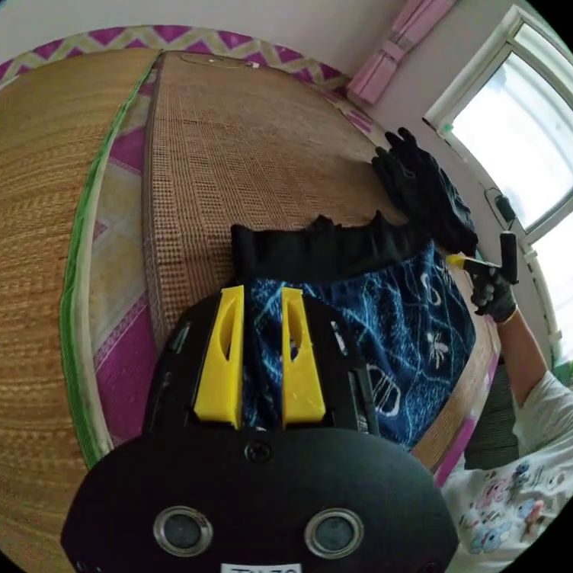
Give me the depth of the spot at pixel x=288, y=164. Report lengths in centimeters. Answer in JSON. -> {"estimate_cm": 39.6}
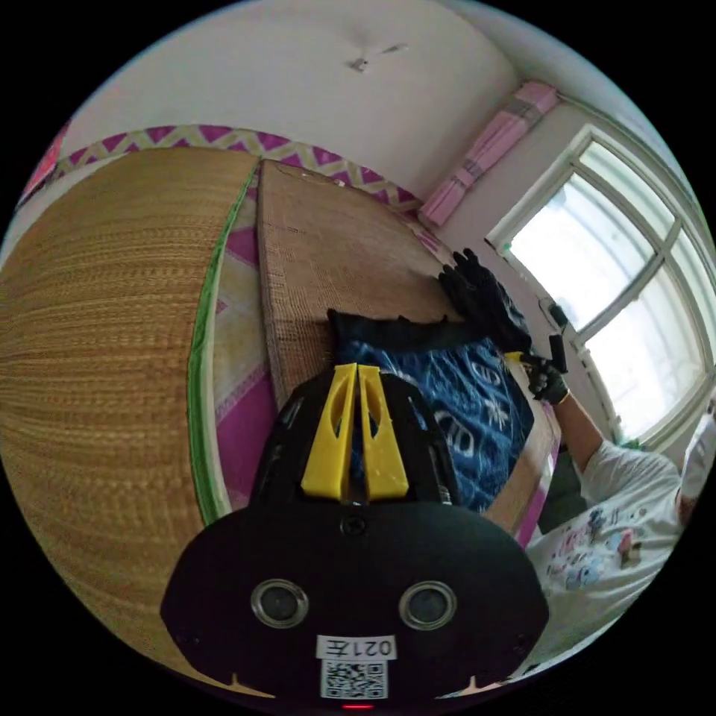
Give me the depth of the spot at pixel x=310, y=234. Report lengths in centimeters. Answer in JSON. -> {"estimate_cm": 45.7}
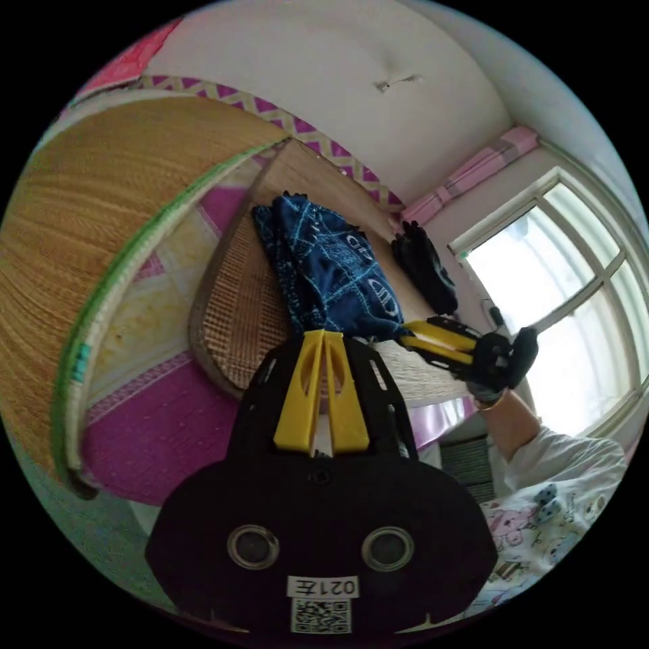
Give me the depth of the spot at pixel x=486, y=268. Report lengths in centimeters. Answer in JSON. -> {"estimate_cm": 127.7}
